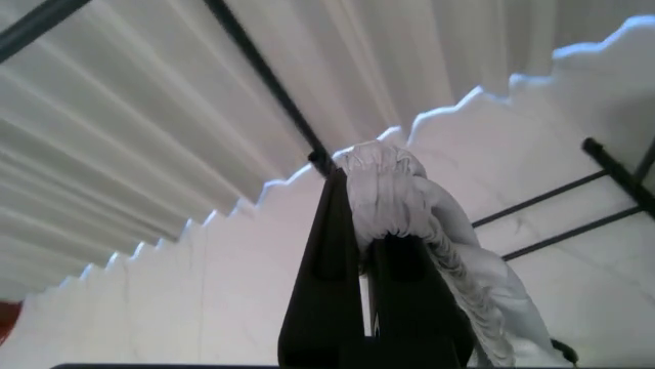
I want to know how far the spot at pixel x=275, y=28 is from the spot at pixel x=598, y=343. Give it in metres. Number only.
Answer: 1.303
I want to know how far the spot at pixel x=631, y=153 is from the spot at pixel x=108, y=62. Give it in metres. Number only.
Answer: 1.717
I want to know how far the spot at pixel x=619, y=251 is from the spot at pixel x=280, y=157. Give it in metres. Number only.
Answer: 1.261
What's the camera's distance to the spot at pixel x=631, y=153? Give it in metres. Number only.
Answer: 1.067
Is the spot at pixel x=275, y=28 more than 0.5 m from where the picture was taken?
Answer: yes
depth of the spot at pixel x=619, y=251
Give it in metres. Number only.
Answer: 0.955
